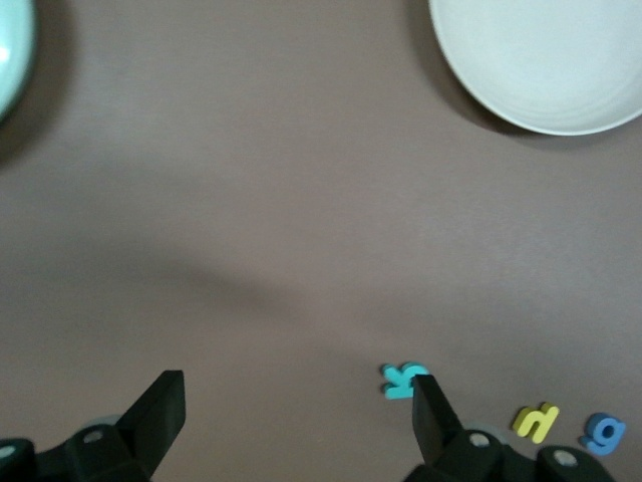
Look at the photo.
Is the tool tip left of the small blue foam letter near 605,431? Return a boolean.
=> True
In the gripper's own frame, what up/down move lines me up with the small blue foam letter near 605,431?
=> Down: 10.7 cm.
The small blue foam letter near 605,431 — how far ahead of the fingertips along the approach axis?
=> 15.0 cm.
